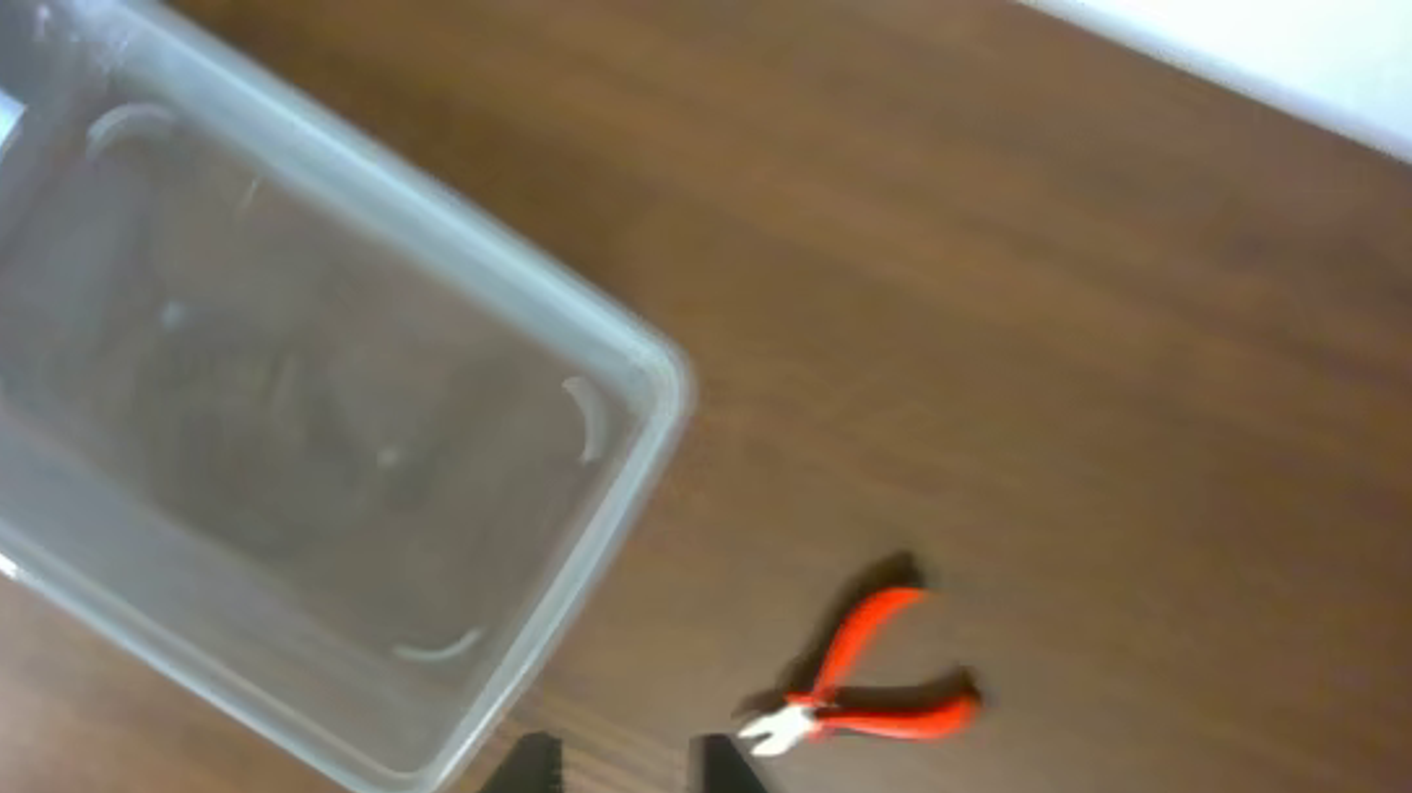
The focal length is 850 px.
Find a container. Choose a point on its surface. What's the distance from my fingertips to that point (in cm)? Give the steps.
Where the fingertips would meet: at (616, 775), depth ≈ 9.5 cm
Container: at (191, 360), depth ≈ 38.5 cm
Ahead = object depth - fingertip depth = 38.5 - 9.5 = 29.0 cm
Right of the fingertips ≈ -19.6 cm
Down from the fingertips ≈ -8.3 cm
Total distance = sqrt(ahead^2 + right^2 + down^2) = sqrt(29.0^2 + (-19.6)^2 + (-8.3)^2) = 36.0 cm
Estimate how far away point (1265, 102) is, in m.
0.401
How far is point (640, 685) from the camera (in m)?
0.386
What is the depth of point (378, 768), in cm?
38.3
